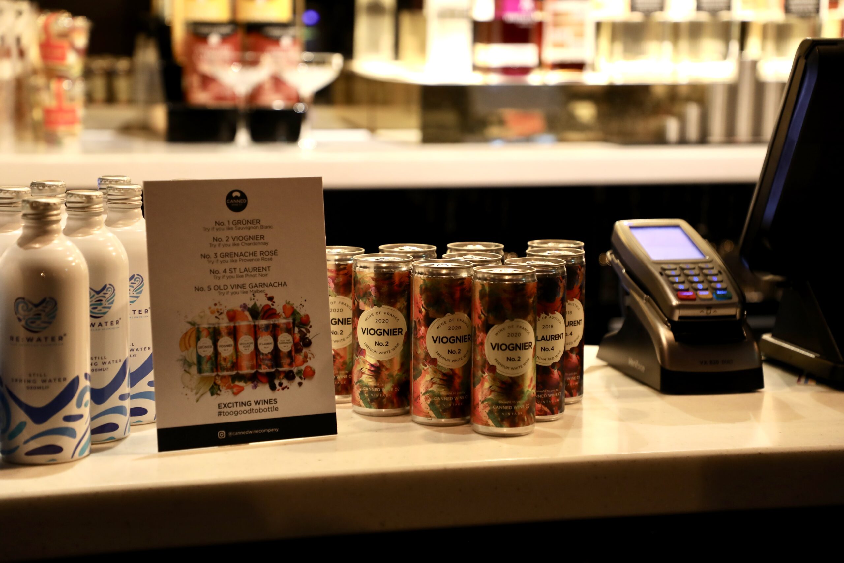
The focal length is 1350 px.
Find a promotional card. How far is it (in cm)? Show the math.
Location: (240, 310)
Edges: (232, 180), (245, 441)
Size in pixels = sqrt((245 - 232)**2 + (441 - 180)**2) = 261 px
Physical size ~ 20.6 cm
Distance from the camera = focal length * physical size / size in pixels = 1350 * 20.6 / 261 = 106.6 cm
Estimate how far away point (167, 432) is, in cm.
103.9
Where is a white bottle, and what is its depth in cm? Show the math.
Location: (105, 314)
Edges: (92, 190), (117, 438)
Size in pixels = sqrt((117 - 92)**2 + (438 - 190)**2) = 249 px
Physical size ~ 19.3 cm
Distance from the camera = focal length * physical size / size in pixels = 1350 * 19.3 / 249 = 104.6 cm
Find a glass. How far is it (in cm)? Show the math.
Location: (309, 83)
Edges: (301, 148), (313, 52)
Size in pixels = sqrt((313 - 301)**2 + (148 - 52)**2) = 97 px
Physical size ~ 15.5 cm
Distance from the camera = focal length * physical size / size in pixels = 1350 * 15.5 / 97 = 215.7 cm
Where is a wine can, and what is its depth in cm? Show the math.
Location: (504, 349)
Edges: (502, 434), (504, 266)
Size in pixels = sqrt((504 - 502)**2 + (434 - 266)**2) = 168 px
Physical size ~ 13.2 cm
Distance from the camera = focal length * physical size / size in pixels = 1350 * 13.2 / 168 = 106.1 cm
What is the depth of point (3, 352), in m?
1.00
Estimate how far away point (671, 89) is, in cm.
239.6
